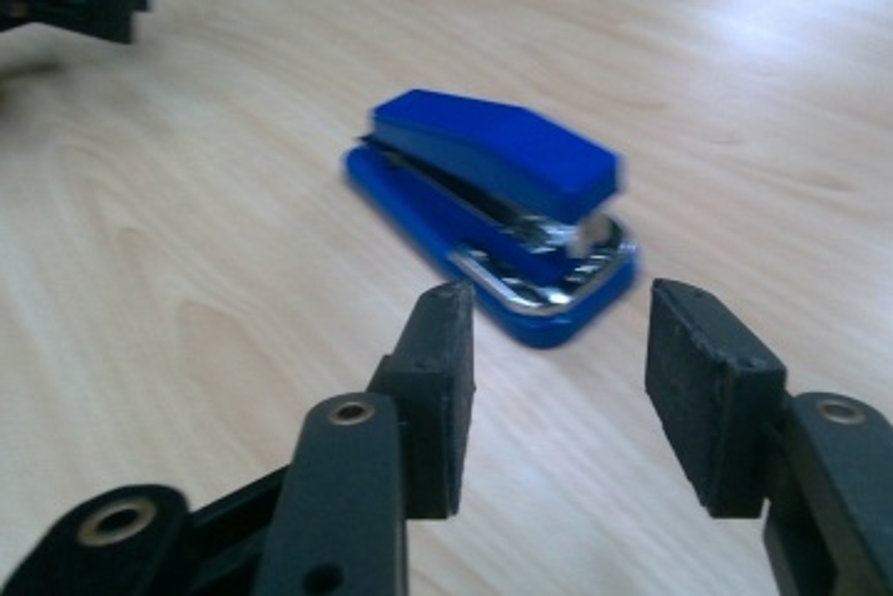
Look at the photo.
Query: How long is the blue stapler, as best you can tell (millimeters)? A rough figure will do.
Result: 113 mm.
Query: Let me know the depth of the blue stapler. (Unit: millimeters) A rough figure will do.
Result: 172 mm.
